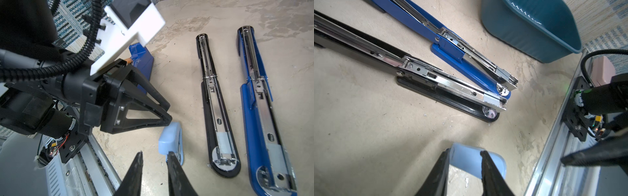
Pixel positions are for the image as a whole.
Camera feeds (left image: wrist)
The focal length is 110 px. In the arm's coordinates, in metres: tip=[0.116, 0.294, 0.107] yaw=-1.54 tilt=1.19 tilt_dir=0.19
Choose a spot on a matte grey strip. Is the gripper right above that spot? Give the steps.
Matte grey strip: at (224, 141)
Going straight down, the gripper lands at: (179, 174)
Gap right in the picture: about 0.069 m
Gap up in the picture: about 0.026 m
Picture right, in the arm's axes = (cos(yaw), sin(yaw)) = (cos(-1.54), sin(-1.54)) = (0.031, -1.000)
Picture up, in the arm's axes = (-sin(yaw), cos(yaw)) = (1.000, 0.031)
Move = gap right * picture right + gap up * picture up = 0.069 * (0.031, -1.000) + 0.026 * (1.000, 0.031) = (0.028, -0.068) m
Target = tip + move = (0.116, 0.294) + (0.028, -0.068) = (0.144, 0.226) m
Distance to move = sqrt(0.028^2 + (-0.068)^2) = 0.074 m
Lined up (within 0.02 m)? 0.074 >= 0.02, so no
